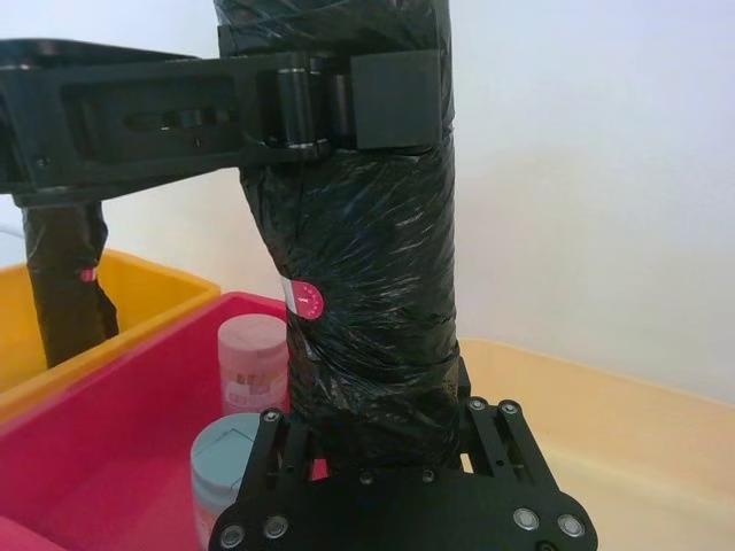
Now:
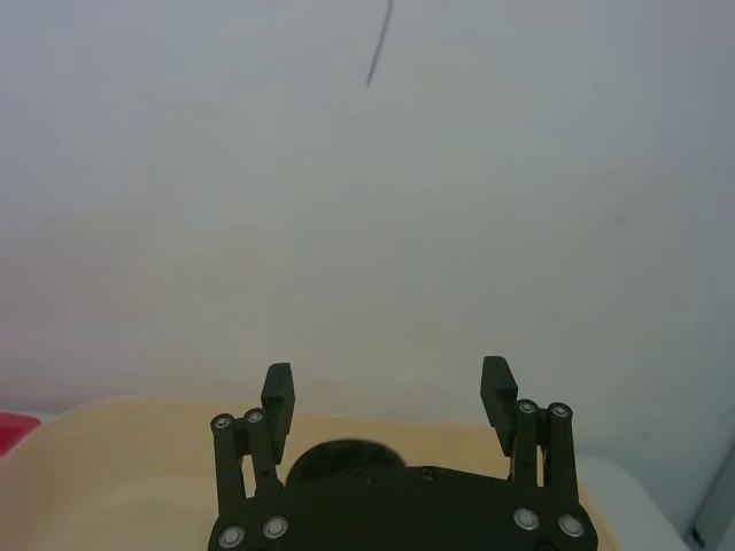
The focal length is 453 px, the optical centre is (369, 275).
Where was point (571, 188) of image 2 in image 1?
out of view
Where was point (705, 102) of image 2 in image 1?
out of view
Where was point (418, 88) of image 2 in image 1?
out of view
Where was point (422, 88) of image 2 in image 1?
out of view
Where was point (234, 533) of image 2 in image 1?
on the gripper
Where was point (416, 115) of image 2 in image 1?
out of view
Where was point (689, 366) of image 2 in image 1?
out of view
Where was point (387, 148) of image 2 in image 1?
out of view
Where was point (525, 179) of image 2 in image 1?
out of view
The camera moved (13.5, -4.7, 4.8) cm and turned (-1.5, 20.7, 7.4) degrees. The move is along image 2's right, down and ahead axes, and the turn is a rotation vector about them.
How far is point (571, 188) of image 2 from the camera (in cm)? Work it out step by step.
Same point in image 1: out of view, so can't triangulate
Depth ~ 33.7 cm
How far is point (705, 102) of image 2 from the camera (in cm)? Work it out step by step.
Same point in image 1: out of view, so can't triangulate
Depth ~ 31.3 cm
